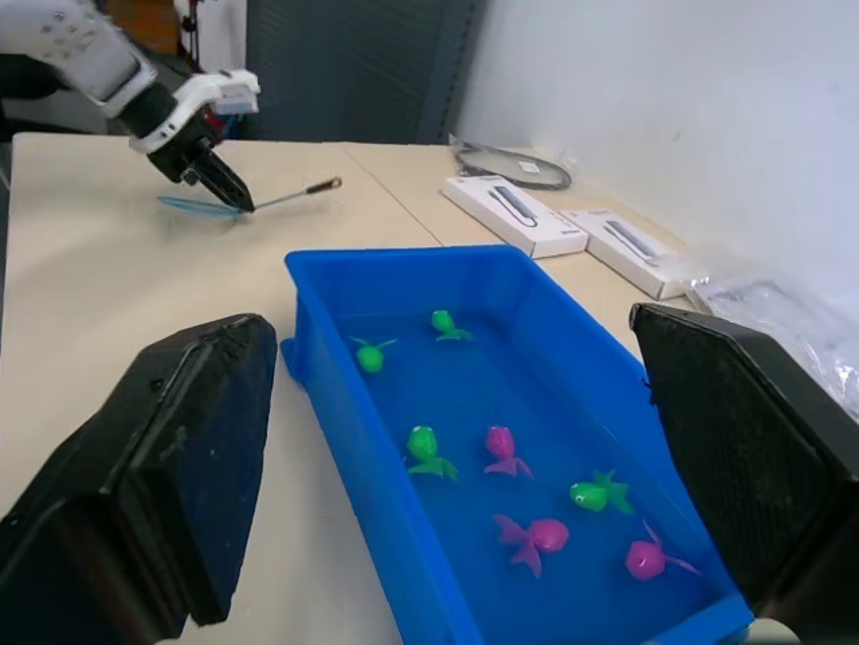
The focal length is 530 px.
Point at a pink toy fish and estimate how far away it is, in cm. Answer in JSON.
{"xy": [546, 536], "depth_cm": 27.4}
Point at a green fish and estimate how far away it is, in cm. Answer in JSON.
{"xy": [592, 496], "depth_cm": 30.0}
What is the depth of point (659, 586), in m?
0.27
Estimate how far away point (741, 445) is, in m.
0.07
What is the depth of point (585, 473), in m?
0.33
